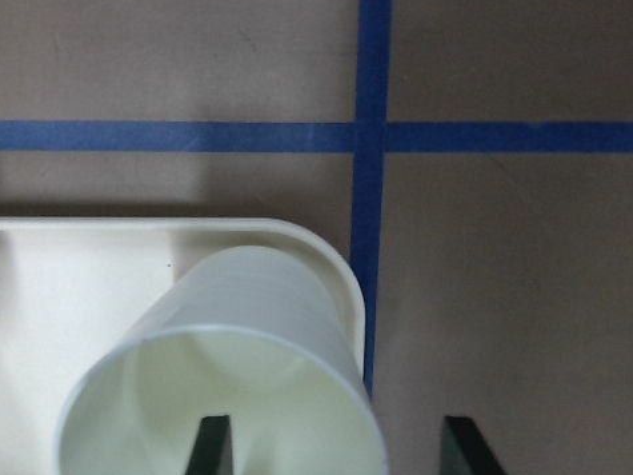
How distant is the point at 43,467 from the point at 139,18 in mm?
174

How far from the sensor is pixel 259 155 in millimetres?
203

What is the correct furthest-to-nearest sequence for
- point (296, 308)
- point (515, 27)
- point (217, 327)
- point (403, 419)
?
1. point (403, 419)
2. point (515, 27)
3. point (296, 308)
4. point (217, 327)

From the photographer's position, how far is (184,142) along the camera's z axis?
0.660 ft

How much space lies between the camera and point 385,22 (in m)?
0.190

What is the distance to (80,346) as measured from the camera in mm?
223

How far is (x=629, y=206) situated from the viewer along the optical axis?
20.9 centimetres

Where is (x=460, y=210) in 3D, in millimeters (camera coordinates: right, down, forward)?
(48, -9, 209)

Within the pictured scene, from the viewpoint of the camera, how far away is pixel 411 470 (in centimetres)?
24.3

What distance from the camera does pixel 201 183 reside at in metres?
0.206

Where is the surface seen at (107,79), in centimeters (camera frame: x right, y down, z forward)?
(-6.7, -5.0, 19.5)

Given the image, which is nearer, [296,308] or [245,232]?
[296,308]

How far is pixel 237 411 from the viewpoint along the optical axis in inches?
8.81

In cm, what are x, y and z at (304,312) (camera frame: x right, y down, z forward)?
(-0.3, 1.9, 16.0)

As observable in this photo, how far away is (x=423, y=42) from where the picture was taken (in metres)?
0.192

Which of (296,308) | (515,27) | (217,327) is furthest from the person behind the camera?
(515,27)

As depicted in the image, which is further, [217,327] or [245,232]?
[245,232]

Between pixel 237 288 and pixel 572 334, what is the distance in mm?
130

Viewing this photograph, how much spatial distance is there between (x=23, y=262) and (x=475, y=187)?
0.514ft

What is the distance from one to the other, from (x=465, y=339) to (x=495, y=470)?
0.102 m

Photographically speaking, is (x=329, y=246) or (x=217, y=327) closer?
(x=217, y=327)

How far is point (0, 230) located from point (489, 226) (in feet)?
0.547
